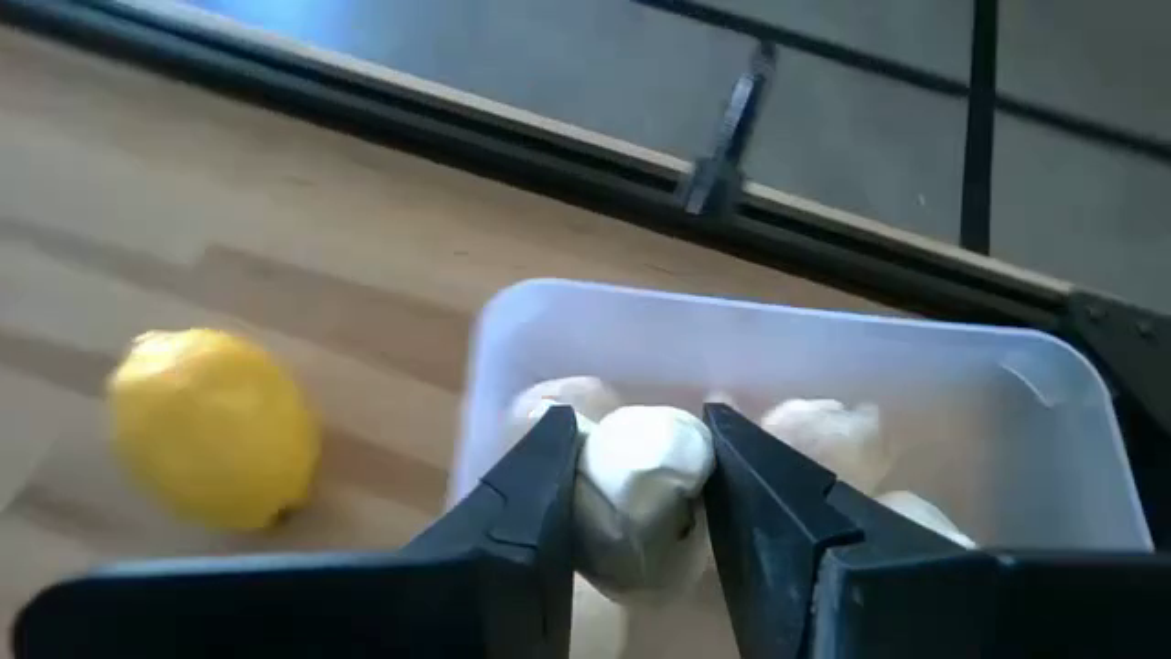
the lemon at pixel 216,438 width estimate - 6.8 cm
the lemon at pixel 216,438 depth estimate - 17.0 cm
